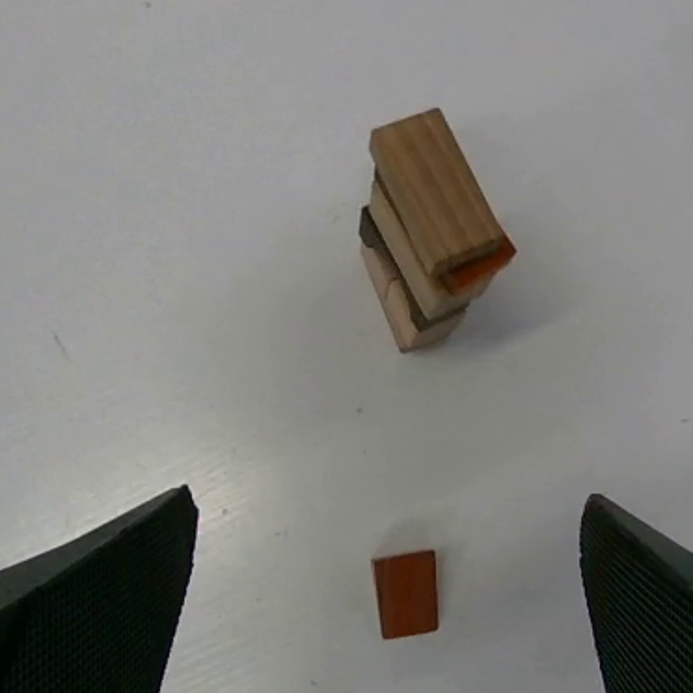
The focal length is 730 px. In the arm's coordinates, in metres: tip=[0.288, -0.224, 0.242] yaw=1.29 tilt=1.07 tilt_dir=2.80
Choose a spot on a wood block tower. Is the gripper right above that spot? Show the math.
Wood block tower: at (434, 243)
Going straight down, the gripper lands at: (354, 531)
Offset right in the picture ≈ 0.024 m
Offset up in the picture ≈ 0.104 m
Picture right, in the arm's axes = (cos(yaw), sin(yaw)) = (cos(1.29), sin(1.29)) = (0.277, 0.961)
Picture up, in the arm's axes = (-sin(yaw), cos(yaw)) = (-0.961, 0.277)
Move = offset right × picture right + offset up × picture up = 0.024 × (0.277, 0.961) + 0.104 × (-0.961, 0.277) = (-0.093, 0.052) m
New position = tip + move = (0.288, -0.224) + (-0.093, 0.052) = (0.195, -0.172) m
Length of the move = √((-0.093)² + 0.052²) = 0.107 m
Lined up (within 0.02 m)? 0.107 ≥ 0.02, so no
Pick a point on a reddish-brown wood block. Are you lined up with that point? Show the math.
Reddish-brown wood block: at (405, 578)
Going straight down, the gripper lands at: (354, 531)
Offset right in the picture ≈ 0.025 m
Offset up in the picture ≈ -0.023 m
Picture right, in the arm's axes = (cos(yaw), sin(yaw)) = (cos(1.29), sin(1.29)) = (0.277, 0.961)
Picture up, in the arm's axes = (-sin(yaw), cos(yaw)) = (-0.961, 0.277)
Move = offset right × picture right + offset up × picture up = 0.025 × (0.277, 0.961) + (-0.023) × (-0.961, 0.277) = (0.029, 0.018) m
New position = tip + move = (0.288, -0.224) + (0.029, 0.018) = (0.317, -0.206) m
Length of the move = √(0.029² + 0.018²) = 0.034 m
Lined up (within 0.02 m)? 0.034 ≥ 0.02, so no
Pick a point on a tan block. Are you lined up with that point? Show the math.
Tan block: at (438, 198)
Going straight down, the gripper lands at: (354, 531)
Offset right in the picture ≈ 0.025 m
Offset up in the picture ≈ 0.122 m
Picture right, in the arm's axes = (cos(yaw), sin(yaw)) = (cos(1.29), sin(1.29)) = (0.277, 0.961)
Picture up, in the arm's axes = (-sin(yaw), cos(yaw)) = (-0.961, 0.277)
Move = offset right × picture right + offset up × picture up = 0.025 × (0.277, 0.961) + 0.122 × (-0.961, 0.277) = (-0.110, 0.058) m
New position = tip + move = (0.288, -0.224) + (-0.110, 0.058) = (0.178, -0.166) m
Length of the move = √((-0.110)² + 0.058²) = 0.124 m
Lined up (within 0.02 m)? 0.124 ≥ 0.02, so no
